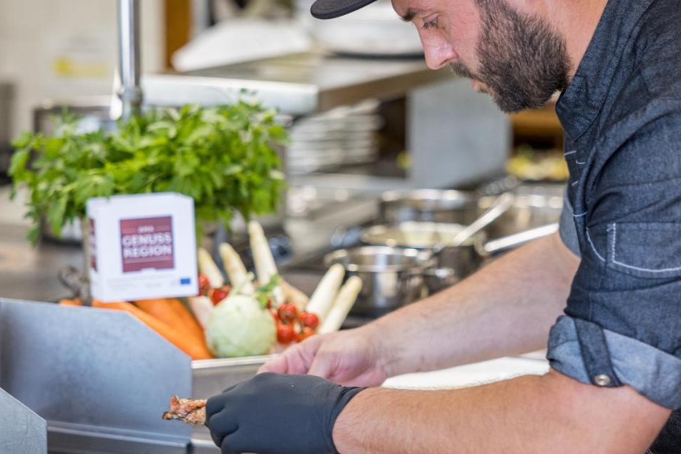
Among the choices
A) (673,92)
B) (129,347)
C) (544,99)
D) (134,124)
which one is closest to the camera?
(673,92)

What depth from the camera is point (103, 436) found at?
175 centimetres

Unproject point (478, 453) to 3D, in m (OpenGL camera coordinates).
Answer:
(0.14, -0.23, -1.23)

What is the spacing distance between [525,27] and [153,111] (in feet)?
3.49

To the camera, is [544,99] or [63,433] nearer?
[544,99]

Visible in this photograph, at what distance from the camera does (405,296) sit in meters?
2.31

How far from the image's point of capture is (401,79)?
2.83 m

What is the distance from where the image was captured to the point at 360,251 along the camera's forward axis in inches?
99.3

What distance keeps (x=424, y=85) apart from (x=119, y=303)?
1294 millimetres

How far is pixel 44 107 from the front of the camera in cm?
279

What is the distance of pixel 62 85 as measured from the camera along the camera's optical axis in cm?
563

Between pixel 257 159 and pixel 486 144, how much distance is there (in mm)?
1721

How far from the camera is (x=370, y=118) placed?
13.9 feet

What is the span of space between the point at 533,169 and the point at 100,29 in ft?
7.58

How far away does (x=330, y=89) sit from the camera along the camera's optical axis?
7.92ft

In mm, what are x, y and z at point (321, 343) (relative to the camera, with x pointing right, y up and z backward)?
(-26, -159, -1697)

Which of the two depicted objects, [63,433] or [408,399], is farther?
[63,433]

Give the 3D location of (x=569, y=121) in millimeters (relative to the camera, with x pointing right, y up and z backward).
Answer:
(256, 118, -1384)

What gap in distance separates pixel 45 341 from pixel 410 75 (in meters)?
1.35

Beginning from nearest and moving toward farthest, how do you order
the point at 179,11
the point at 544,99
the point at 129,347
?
the point at 544,99 → the point at 129,347 → the point at 179,11

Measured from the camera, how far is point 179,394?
171cm

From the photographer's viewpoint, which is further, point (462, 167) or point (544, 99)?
point (462, 167)

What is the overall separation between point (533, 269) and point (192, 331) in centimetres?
58
